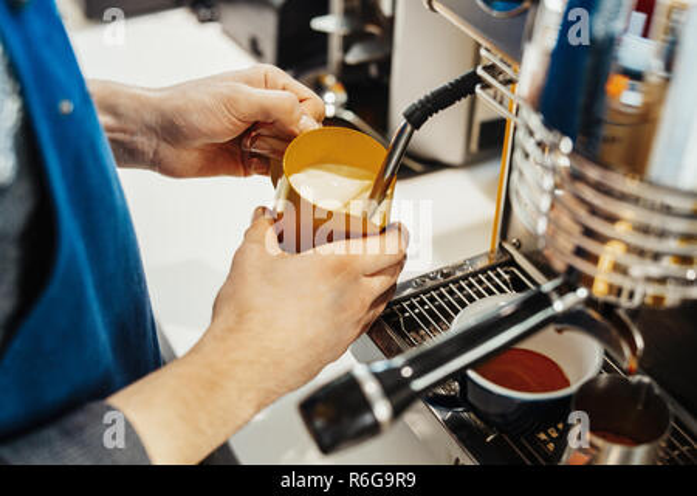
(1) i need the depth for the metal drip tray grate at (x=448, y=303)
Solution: 103.7 centimeters.
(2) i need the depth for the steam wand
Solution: 89.6 centimeters.
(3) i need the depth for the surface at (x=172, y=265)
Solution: 126.8 centimeters.
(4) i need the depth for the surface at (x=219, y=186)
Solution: 140.2 centimeters.
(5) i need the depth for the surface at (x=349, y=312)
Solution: 91.5 centimeters.
